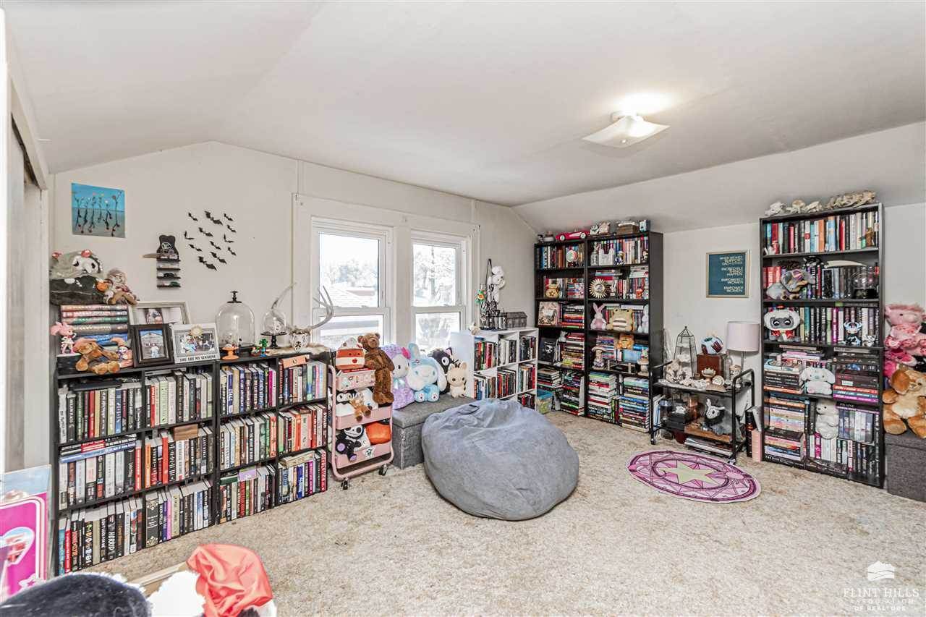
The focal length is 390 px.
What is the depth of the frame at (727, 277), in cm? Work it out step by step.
Endpoints: (727, 252), (727, 298)
Real span: about 38.8 cm
Span in pixels = 298 - 252 = 46 px
Depth = focal length * real span / span in pixels = 390 * 38.8 / 46 = 329.0 cm
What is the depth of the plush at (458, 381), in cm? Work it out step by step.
Endpoints: (457, 361), (457, 397)
Real span: about 31.4 cm
Span in pixels = 397 - 361 = 36 px
Depth = focal length * real span / span in pixels = 390 * 31.4 / 36 = 340.2 cm
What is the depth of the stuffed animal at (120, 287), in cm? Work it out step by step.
Endpoints: (113, 268), (132, 305)
Real span: about 19.8 cm
Span in pixels = sqrt((132 - 113)^2 + (305 - 268)^2) = 42 px
Depth = focal length * real span / span in pixels = 390 * 19.8 / 42 = 183.9 cm
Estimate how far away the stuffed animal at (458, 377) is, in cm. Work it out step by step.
Endpoints: (457, 361), (457, 397)
Real span: about 31.4 cm
Span in pixels = 397 - 361 = 36 px
Depth = focal length * real span / span in pixels = 390 * 31.4 / 36 = 340.2 cm
